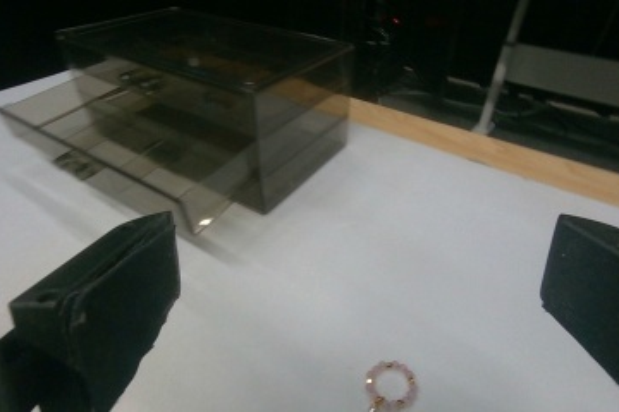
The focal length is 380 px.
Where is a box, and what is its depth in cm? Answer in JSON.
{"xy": [215, 95], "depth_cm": 25.9}
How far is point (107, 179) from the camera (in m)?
0.260
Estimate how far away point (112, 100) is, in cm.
33.9
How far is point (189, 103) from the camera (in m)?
0.279
